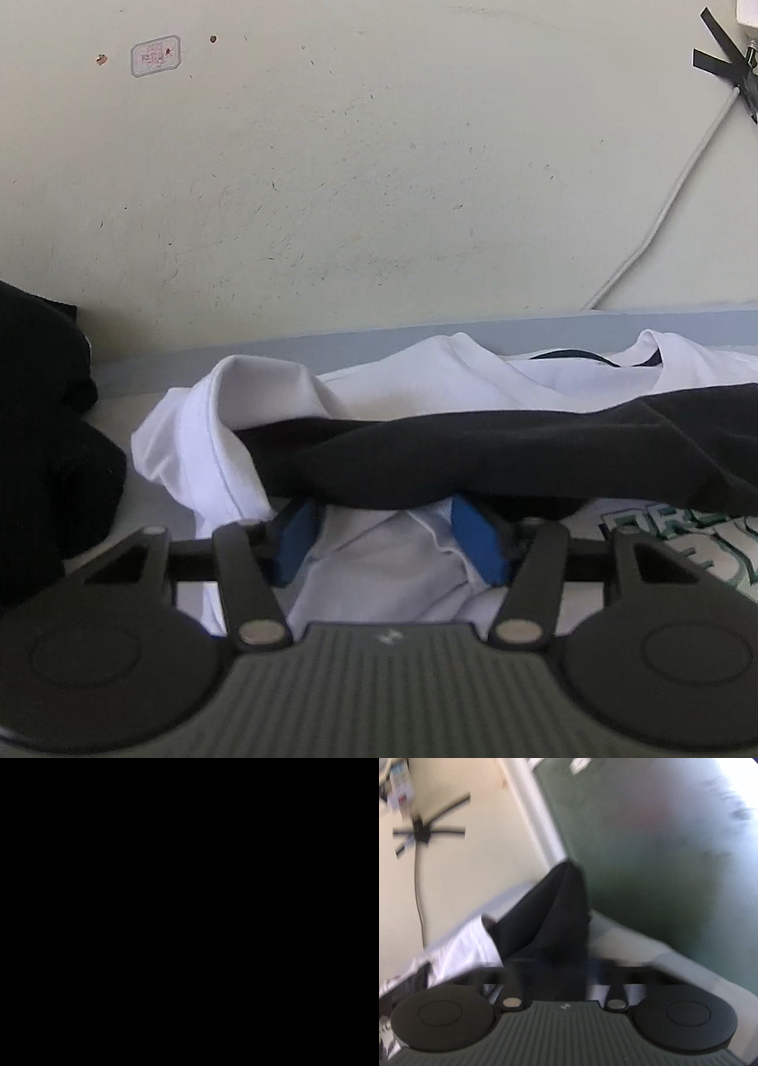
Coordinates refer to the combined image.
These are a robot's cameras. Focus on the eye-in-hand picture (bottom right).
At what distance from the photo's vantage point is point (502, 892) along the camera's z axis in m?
0.503

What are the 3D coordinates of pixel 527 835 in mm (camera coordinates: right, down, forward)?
(-134, -245, 484)

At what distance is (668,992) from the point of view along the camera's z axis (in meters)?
0.060

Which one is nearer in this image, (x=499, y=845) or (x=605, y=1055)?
(x=605, y=1055)

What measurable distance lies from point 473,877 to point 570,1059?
20.72 inches

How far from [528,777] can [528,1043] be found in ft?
1.971

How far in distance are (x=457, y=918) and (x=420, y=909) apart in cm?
13.3

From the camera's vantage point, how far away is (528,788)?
1.401ft

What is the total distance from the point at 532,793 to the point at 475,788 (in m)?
0.177

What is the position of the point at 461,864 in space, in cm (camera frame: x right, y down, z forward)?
(-31.8, -15.0, 42.2)

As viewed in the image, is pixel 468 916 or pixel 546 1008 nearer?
pixel 546 1008

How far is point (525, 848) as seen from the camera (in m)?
0.494

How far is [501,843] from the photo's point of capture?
0.458m

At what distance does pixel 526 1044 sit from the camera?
0.039 m

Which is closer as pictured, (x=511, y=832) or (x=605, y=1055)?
(x=605, y=1055)

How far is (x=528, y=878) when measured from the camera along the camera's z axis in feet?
1.718

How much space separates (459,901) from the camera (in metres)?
0.448
